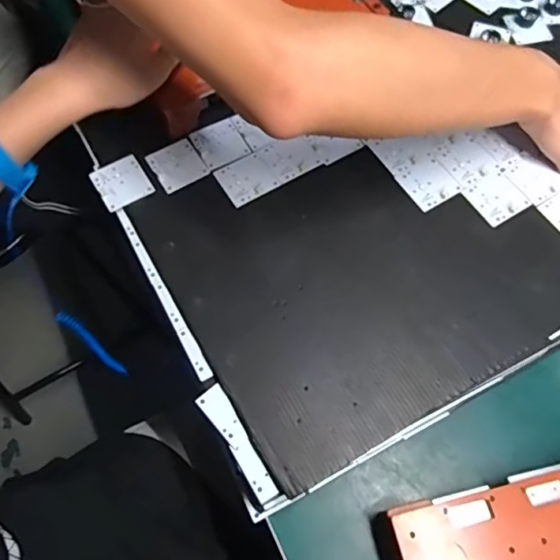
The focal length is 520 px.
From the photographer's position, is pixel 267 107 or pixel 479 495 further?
pixel 479 495

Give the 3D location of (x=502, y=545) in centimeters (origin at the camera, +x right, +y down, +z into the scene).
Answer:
(15.5, 18.5, 36.1)

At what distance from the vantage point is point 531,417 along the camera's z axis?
1.465 feet

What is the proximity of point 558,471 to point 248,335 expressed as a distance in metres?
0.25

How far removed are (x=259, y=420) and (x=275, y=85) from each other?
23.4cm

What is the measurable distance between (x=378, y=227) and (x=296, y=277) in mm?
87

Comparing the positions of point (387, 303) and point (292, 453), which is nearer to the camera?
point (292, 453)

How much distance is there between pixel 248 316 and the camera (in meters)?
0.43

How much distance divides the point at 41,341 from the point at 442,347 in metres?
0.92

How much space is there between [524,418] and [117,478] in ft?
1.35

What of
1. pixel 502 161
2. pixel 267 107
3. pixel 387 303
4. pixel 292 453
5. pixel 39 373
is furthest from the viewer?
pixel 39 373

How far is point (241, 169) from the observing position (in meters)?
0.48

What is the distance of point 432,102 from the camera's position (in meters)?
0.35

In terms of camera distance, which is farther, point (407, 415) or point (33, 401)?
point (33, 401)

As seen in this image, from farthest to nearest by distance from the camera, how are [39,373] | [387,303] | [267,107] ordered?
1. [39,373]
2. [387,303]
3. [267,107]

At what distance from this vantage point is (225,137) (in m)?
0.49

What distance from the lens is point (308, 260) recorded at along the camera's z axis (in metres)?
0.45

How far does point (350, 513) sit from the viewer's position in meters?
0.40

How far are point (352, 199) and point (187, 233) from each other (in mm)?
151

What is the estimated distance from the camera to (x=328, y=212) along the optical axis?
1.518 feet

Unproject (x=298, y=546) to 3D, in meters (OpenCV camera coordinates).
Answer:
(0.014, 0.202, 0.394)

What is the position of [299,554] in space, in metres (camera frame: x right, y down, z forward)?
(0.015, 0.207, 0.391)

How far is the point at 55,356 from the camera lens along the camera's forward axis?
3.557 feet
